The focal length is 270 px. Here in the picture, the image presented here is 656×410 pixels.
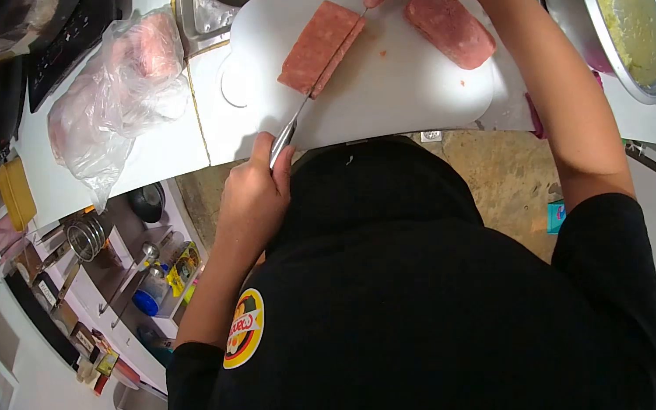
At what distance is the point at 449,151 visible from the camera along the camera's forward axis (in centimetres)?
115.8

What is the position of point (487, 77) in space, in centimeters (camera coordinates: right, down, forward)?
(17.7, -15.1, 24.4)

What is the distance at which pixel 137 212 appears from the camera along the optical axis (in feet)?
4.114

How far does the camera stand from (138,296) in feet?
3.140

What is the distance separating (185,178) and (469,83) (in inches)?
57.49

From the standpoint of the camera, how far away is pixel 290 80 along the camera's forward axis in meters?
0.229

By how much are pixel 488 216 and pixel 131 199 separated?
6.588ft

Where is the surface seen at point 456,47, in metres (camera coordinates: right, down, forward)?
(0.120, -0.157, 0.208)

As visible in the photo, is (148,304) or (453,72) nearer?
(453,72)

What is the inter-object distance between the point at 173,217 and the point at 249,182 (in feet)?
4.418

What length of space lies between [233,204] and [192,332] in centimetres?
16.9

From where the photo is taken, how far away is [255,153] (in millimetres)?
261

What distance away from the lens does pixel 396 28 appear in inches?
9.25

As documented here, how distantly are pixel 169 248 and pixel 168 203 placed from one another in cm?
24.9

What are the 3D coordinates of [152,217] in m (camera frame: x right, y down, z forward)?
(-0.968, 0.049, 1.250)

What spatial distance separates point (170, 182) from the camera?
4.252 ft

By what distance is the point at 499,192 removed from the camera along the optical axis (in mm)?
1227

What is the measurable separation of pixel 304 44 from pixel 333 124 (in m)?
0.100

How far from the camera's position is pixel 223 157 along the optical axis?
322mm
